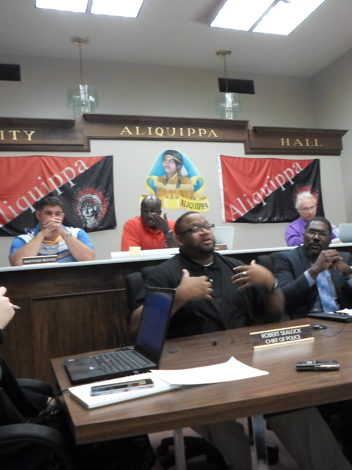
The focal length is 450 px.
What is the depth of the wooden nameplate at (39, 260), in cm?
274.9
